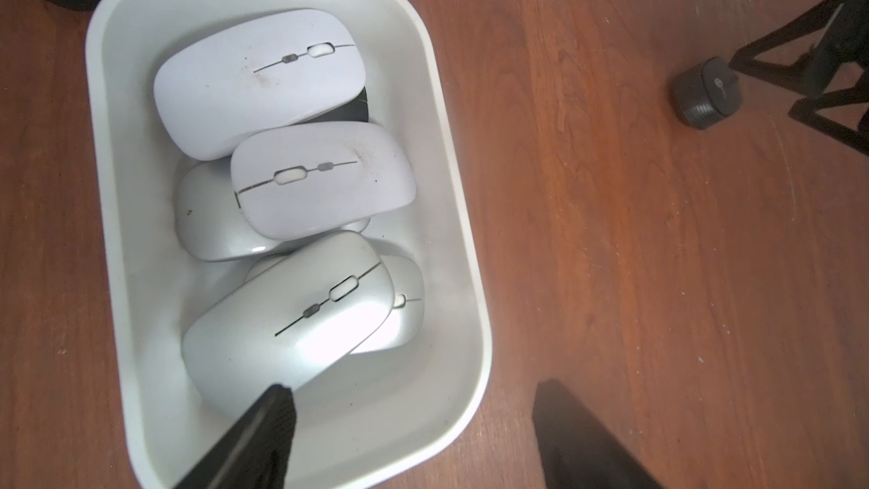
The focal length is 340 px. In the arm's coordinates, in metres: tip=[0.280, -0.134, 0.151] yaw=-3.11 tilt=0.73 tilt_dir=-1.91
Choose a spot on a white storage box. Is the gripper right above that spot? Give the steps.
White storage box: pixel (386, 409)
Where the gripper would land: (364, 336)
Gap right in the picture ≈ 0.018 m
Gap up in the picture ≈ -0.043 m
Picture right, in the arm's axes = (cos(yaw), sin(yaw)) = (cos(-3.11), sin(-3.11)) = (-1.000, -0.032)
Picture up, in the arm's axes = (-sin(yaw), cos(yaw)) = (0.032, -1.000)
Move = gap right × picture right + gap up × picture up = 0.018 × (-1.000, -0.032) + (-0.043) × (0.032, -1.000) = (-0.019, 0.042) m
Target = tip + move = (0.280, -0.134) + (-0.019, 0.042) = (0.261, -0.092) m
Distance to move = √((-0.019)² + 0.042²) = 0.046 m
Lined up (within 0.02 m)? 0.046 ≥ 0.02, so no
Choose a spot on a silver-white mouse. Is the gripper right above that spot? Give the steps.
Silver-white mouse: pixel (304, 311)
Where the gripper would land: (364, 336)
Gap right in the picture ≈ -0.031 m
Gap up in the picture ≈ 0.013 m
Picture right, in the arm's axes = (cos(yaw), sin(yaw)) = (cos(-3.11), sin(-3.11)) = (-1.000, -0.032)
Picture up, in the arm's axes = (-sin(yaw), cos(yaw)) = (0.032, -1.000)
Move = gap right × picture right + gap up × picture up = -0.031 × (-1.000, -0.032) + 0.013 × (0.032, -1.000) = (0.031, -0.012) m
Target = tip + move = (0.280, -0.134) + (0.031, -0.012) = (0.311, -0.146) m
Distance to move = √(0.031² + (-0.012)²) = 0.033 m
Lined up (within 0.02 m)? 0.033 ≥ 0.02, so no
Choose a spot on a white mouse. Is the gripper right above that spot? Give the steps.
White mouse: pixel (277, 69)
Where the gripper would land: (364, 336)
Gap right in the picture ≈ -0.051 m
Gap up in the picture ≈ 0.130 m
Picture right, in the arm's axes = (cos(yaw), sin(yaw)) = (cos(-3.11), sin(-3.11)) = (-1.000, -0.032)
Picture up, in the arm's axes = (-sin(yaw), cos(yaw)) = (0.032, -1.000)
Move = gap right × picture right + gap up × picture up = -0.051 × (-1.000, -0.032) + 0.130 × (0.032, -1.000) = (0.055, -0.128) m
Target = tip + move = (0.280, -0.134) + (0.055, -0.128) = (0.335, -0.262) m
Distance to move = √(0.055² + (-0.128)²) = 0.139 m
Lined up (within 0.02 m)? 0.139 ≥ 0.02, so no
